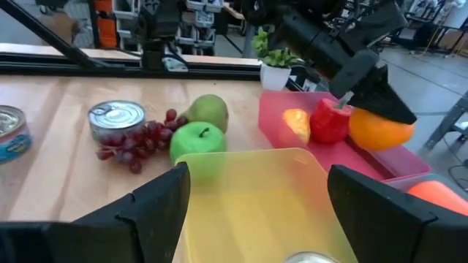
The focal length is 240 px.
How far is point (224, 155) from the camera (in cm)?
30.6
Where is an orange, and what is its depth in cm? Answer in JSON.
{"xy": [380, 125], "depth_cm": 28.9}
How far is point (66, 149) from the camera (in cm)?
34.4
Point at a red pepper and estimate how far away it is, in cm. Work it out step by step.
Position in the image: (330, 120)
Edges: (326, 144), (332, 101)
Size in pixels = √((332 − 326)² + (144 − 101)²) = 43 px
Real size ≈ 8.6 cm
Distance = focal length × real size ÷ size in pixels = 240 × 8.6 ÷ 43 = 48.0 cm
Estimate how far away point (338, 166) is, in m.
0.099
